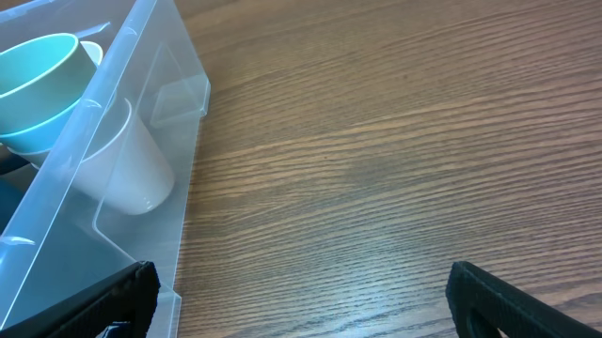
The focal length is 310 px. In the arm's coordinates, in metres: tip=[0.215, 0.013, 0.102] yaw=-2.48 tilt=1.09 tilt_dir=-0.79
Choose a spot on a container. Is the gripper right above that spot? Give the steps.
Container: at (71, 240)
Spot straight below the gripper: (341, 336)
Gap right in the picture: about -0.107 m
Gap up in the picture: about 0.027 m
Picture right, in the arm's axes = (cos(yaw), sin(yaw)) = (cos(-2.48), sin(-2.48)) = (-0.789, -0.614)
Picture up, in the arm's axes = (-sin(yaw), cos(yaw)) = (0.614, -0.789)
Move = gap right * picture right + gap up * picture up = -0.107 * (-0.789, -0.614) + 0.027 * (0.614, -0.789) = (0.101, 0.044) m
Target = tip + move = (0.215, 0.013) + (0.101, 0.044) = (0.316, 0.057) m
Length of the move = sqrt(0.101^2 + 0.044^2) = 0.110 m
Lined up (within 0.02 m)? 0.110 >= 0.02, so no
